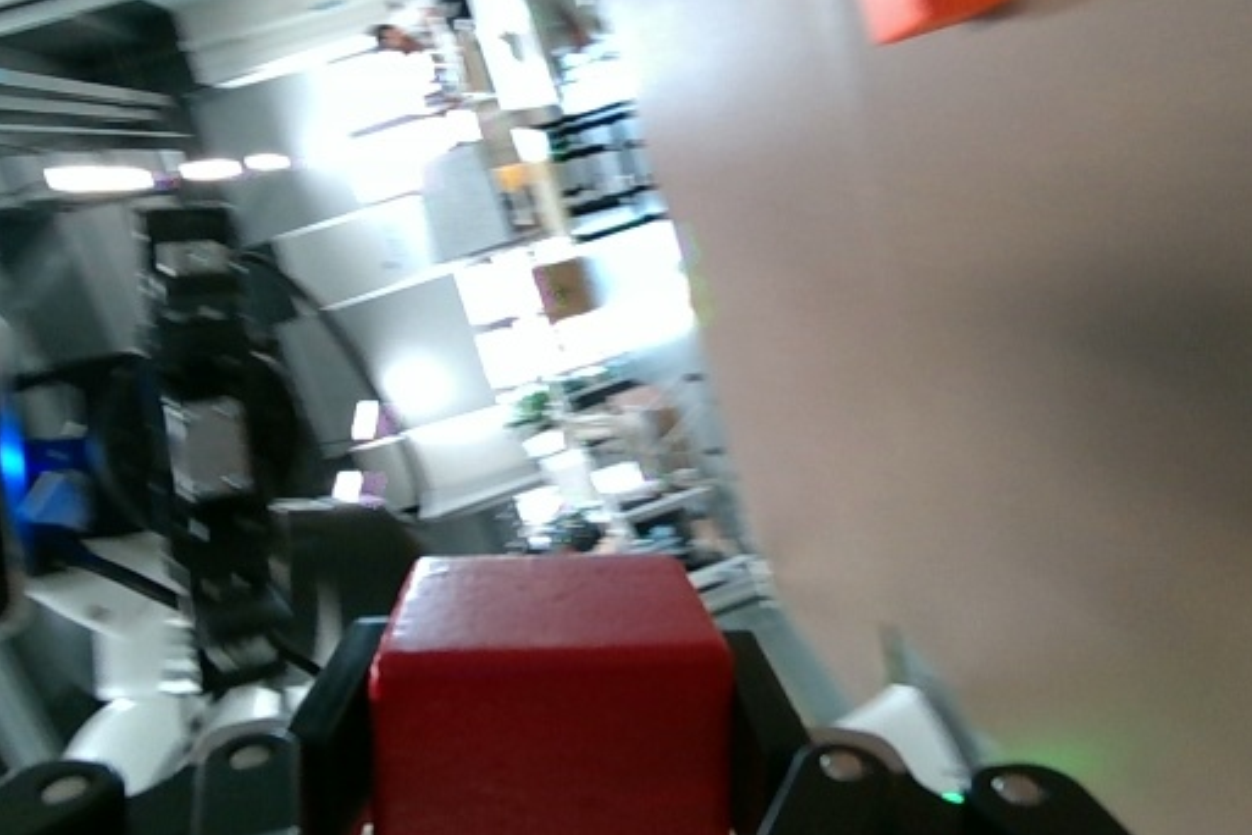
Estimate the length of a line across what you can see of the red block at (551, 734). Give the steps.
Physical size ≈ 4.7 cm
Edge pixels: (377, 734), (728, 734)
Apparent size = 728 - 377 = 351 px
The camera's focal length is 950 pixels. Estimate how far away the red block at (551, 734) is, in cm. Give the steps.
Depth = focal length * physical size / apparent size = 950 * 4.7 / 351 = 12.7 cm
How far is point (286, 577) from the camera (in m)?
0.27
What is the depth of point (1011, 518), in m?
0.61
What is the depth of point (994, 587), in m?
0.67
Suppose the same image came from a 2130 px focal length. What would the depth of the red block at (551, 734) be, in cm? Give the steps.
Depth = focal length * physical size / apparent size = 2130 * 4.7 / 351 = 28.5 cm
